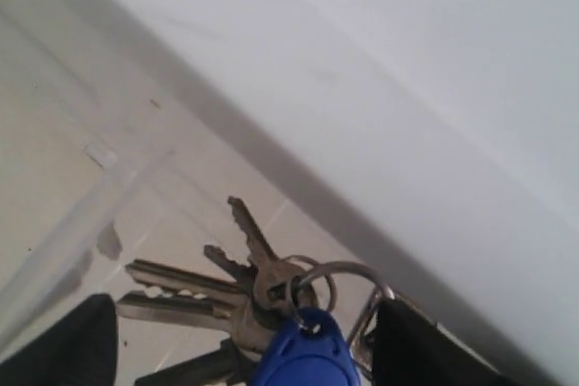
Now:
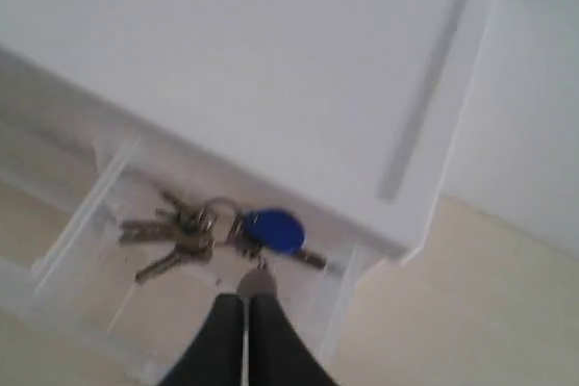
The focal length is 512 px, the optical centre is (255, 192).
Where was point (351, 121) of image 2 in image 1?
out of view
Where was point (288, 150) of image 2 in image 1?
[564, 316]
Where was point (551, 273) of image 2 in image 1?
out of view
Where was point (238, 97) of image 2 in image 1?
[428, 84]
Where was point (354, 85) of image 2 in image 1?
out of view
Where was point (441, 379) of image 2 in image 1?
out of view
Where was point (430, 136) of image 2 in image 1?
out of view
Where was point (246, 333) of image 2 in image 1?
on the gripper
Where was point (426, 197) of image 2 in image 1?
out of view
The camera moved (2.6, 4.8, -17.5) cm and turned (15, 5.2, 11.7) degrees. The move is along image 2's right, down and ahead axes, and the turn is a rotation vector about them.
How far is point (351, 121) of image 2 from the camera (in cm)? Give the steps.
In image 1: out of view, so can't triangulate
Depth by eye ≈ 26.5 cm
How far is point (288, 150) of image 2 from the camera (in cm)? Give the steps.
In image 1: (564, 316)
Lens distortion: small
With the camera's turn undone = (564, 316) rotated by (-15, -5.2, -11.7) degrees = (559, 393)
Parallax in x = 559 − 288 = 271 px
Pixels from centre = 559 − 255 = 304 px
Depth = (focal length × move right − pixels from centre × move ahead) / parallax = (512 × 2.6 − 304 × (-17.5)) / 271 = (1331.2 − (-5320)) / 271 = 6651.2 / 271 = 24.5 cm
